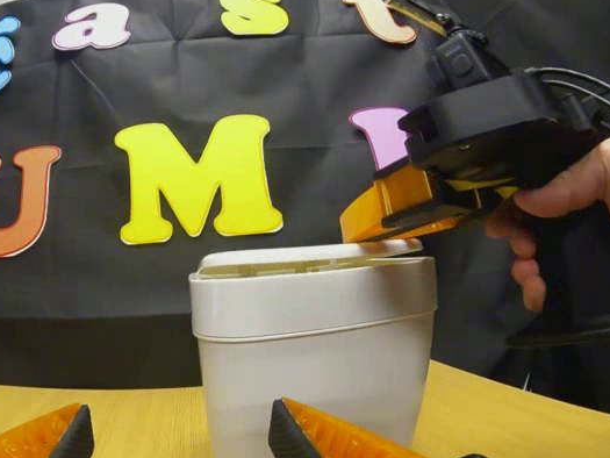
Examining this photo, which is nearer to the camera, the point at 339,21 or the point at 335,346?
the point at 335,346

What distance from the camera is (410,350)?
271 mm

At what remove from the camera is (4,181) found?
67.2 centimetres

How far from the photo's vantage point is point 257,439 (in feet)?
0.743

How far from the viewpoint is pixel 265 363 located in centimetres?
23.3

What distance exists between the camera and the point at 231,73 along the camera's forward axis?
897 millimetres

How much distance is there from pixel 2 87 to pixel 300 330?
1.053 m

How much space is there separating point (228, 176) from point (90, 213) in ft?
1.098

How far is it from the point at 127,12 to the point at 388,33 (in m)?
0.759

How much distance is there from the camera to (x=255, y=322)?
9.17 inches

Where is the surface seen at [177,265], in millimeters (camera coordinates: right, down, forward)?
(-273, 89, 760)

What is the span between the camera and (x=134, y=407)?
554 millimetres

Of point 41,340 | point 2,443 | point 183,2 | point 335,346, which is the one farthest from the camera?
point 183,2

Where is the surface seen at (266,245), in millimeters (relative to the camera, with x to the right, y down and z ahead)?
(-86, 43, 836)

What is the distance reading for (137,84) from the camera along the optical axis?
0.817 m

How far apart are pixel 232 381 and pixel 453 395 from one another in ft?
1.703

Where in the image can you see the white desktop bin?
(310, 396)
